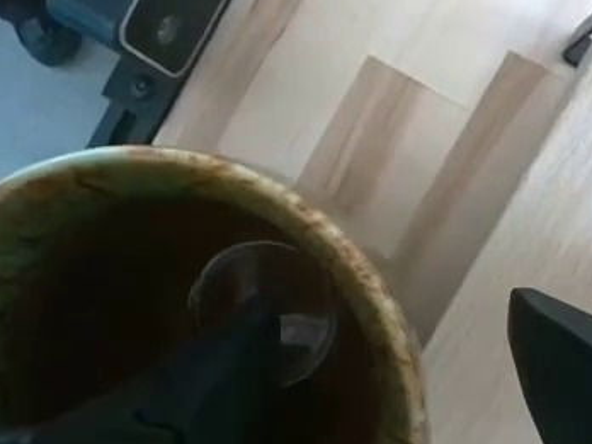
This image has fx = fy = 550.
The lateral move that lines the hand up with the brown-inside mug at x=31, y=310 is 8 cm left.
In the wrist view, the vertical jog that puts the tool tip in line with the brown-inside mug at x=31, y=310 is 1 cm down.
